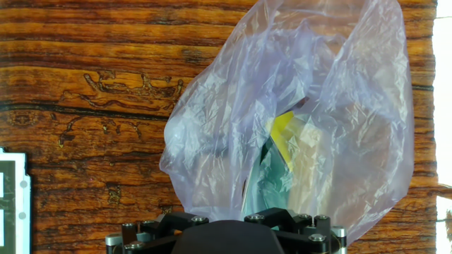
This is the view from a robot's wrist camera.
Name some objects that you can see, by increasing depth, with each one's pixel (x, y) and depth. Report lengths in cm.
yellow object: [280, 123]; 33.2 cm
clear plastic bag: [341, 67]; 34.8 cm

